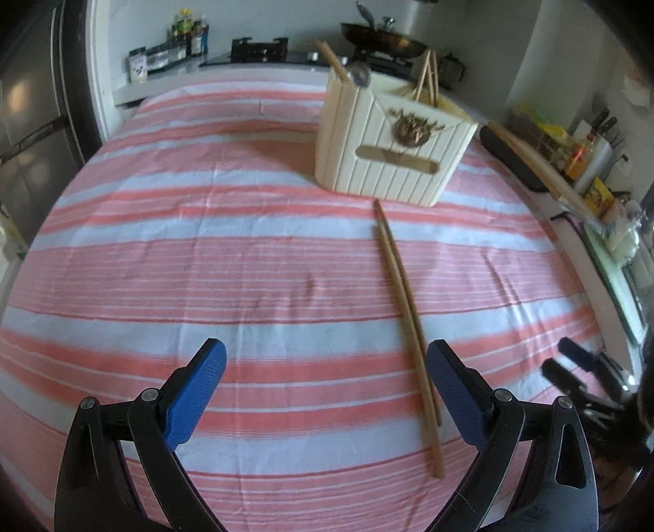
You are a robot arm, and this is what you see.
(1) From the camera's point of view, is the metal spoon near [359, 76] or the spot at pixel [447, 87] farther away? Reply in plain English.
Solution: The spot at pixel [447, 87] sits farther back.
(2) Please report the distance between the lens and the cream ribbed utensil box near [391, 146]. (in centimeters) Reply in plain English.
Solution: It's roughly 22.4 cm from the lens.
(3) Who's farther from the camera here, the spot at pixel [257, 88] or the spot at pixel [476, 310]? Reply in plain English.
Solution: Farther: the spot at pixel [257, 88]
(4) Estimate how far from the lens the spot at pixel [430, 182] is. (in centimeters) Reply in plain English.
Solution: 25.9 cm from the camera.
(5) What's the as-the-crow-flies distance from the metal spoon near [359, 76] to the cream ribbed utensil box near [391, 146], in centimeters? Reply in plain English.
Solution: Straight line: 12.6 cm.
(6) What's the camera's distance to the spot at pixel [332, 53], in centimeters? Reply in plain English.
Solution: The depth is 21.3 cm.
